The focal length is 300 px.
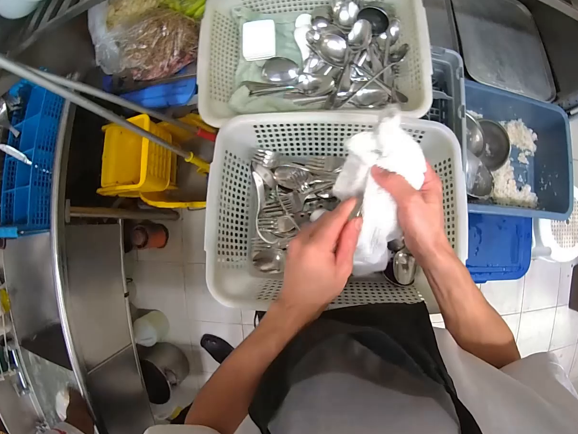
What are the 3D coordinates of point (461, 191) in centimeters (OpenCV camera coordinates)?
(26.1, -4.3, 39.6)

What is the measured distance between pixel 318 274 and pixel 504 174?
0.869 meters

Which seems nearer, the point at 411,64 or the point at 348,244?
the point at 348,244

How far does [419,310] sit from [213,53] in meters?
0.544

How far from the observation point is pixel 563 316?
3.766 feet

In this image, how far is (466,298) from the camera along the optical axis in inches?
11.99

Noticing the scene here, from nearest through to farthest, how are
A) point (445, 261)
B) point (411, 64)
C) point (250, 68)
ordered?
point (445, 261)
point (411, 64)
point (250, 68)

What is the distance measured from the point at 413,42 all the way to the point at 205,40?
370 millimetres

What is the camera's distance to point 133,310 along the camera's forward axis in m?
1.432

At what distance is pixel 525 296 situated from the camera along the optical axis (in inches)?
47.62

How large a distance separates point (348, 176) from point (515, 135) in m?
0.840

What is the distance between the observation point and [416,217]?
1.008 ft

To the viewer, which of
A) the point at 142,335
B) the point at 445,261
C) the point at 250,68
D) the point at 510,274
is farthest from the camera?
the point at 142,335

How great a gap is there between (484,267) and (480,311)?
26.73 inches

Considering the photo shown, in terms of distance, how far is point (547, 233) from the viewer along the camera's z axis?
0.781 m

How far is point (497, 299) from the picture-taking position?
4.086 ft

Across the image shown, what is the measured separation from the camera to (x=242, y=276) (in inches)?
19.60

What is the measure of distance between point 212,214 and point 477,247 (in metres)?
0.850

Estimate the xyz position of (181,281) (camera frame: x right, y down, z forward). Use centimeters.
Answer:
(-59.1, 33.7, 150.4)

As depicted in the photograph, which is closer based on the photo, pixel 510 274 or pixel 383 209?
pixel 383 209

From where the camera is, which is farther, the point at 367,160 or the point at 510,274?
the point at 510,274

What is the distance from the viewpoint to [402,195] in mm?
310

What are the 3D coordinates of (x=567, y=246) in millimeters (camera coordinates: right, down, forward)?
(1063, 97, 759)
